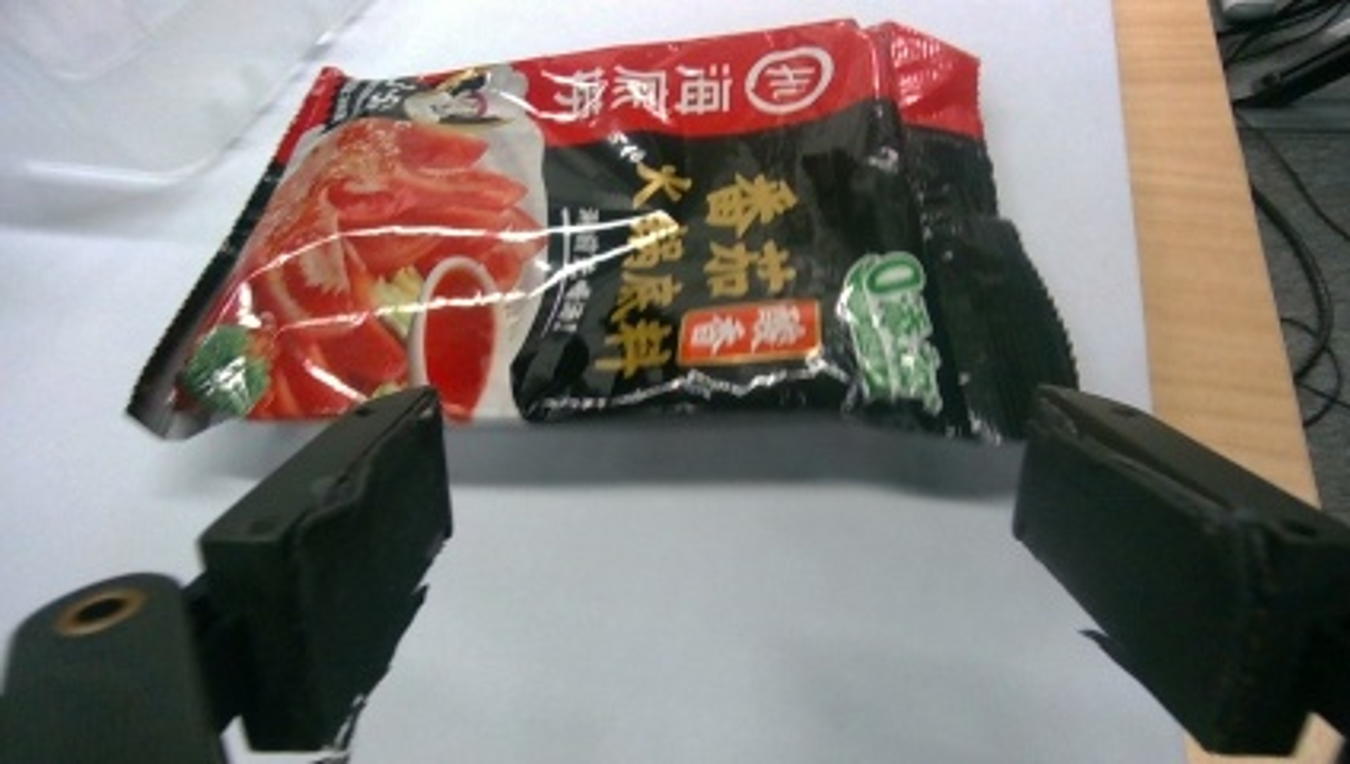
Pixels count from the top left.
I need the length of the packet. [inches] Round it.
=> 9 inches
